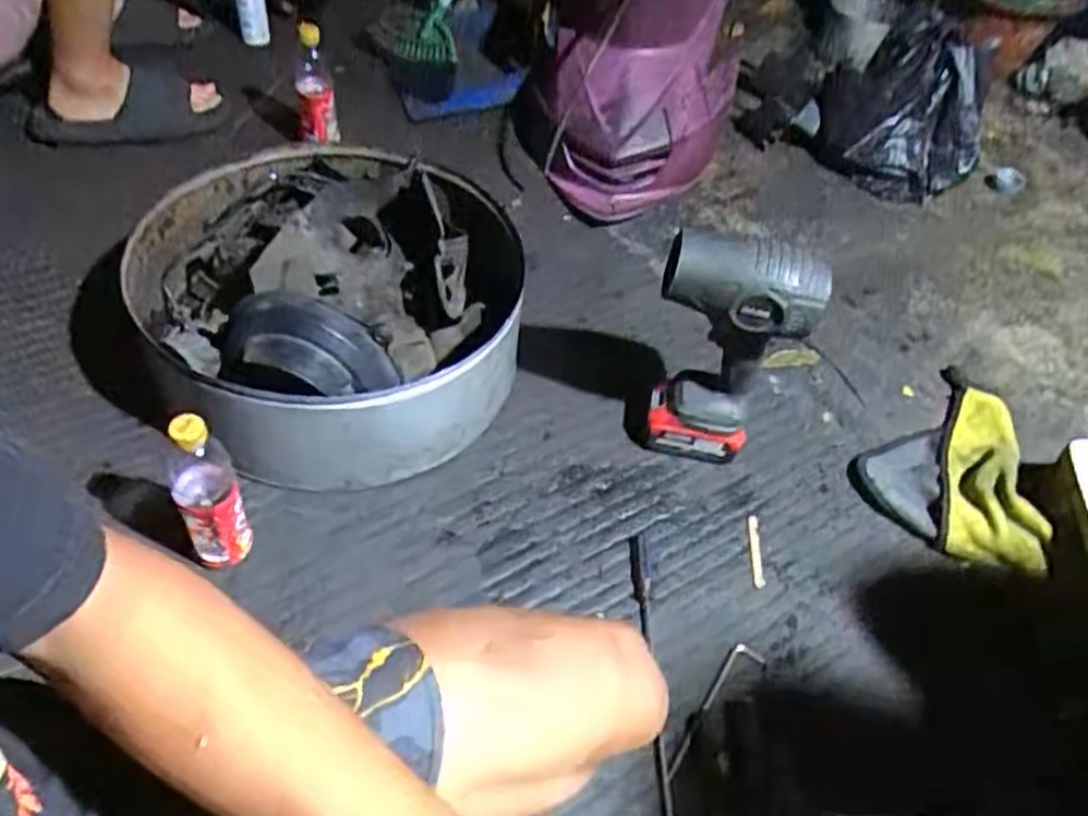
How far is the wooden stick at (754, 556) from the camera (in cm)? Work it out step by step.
Opposite edges: (750, 514), (759, 589)
Physical size parallel to the image plane ≈ 8.3 cm
Size in pixels = √((759 - 750)² + (589 - 514)²) = 76 px
Focal length ≈ 820 px
Depth = focal length · physical size / size in pixels = 820 · 8.3 / 76 = 89.6 cm
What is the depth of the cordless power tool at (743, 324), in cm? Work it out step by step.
Opposite edges: (755, 237), (715, 463)
Physical size parallel to the image plane ≈ 24.5 cm
Size in pixels = √((755 - 715)² + (463 - 237)²) = 230 px
Depth = focal length · physical size / size in pixels = 820 · 24.5 / 230 = 87.3 cm
